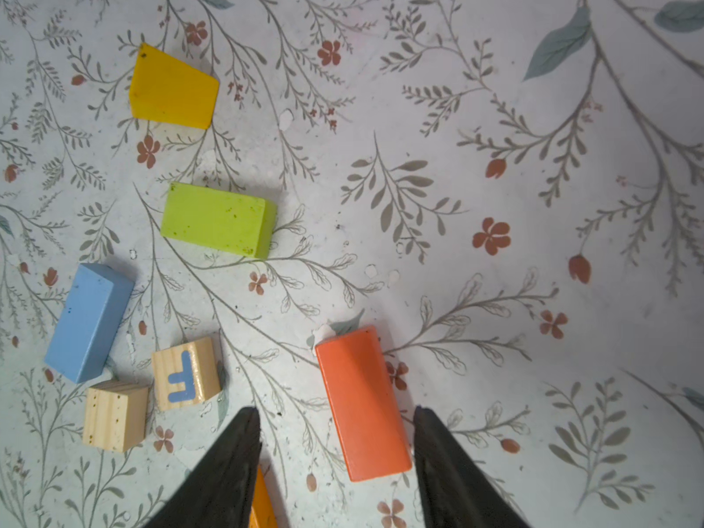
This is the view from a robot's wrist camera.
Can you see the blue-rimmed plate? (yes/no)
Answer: No
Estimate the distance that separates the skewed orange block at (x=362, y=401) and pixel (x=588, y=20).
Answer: 0.200 meters
